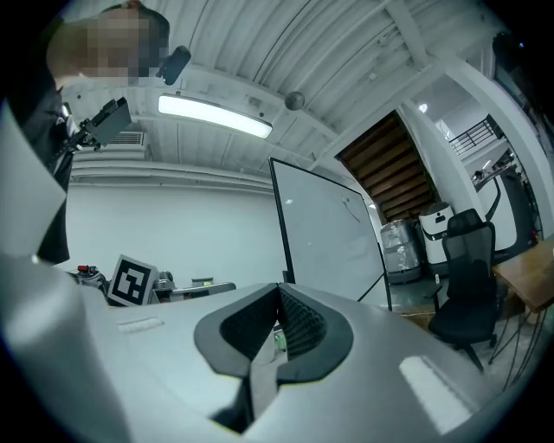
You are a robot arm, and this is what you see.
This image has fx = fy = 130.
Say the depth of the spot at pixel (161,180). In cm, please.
174 centimeters
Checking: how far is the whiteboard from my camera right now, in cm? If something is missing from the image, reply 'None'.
70 centimeters
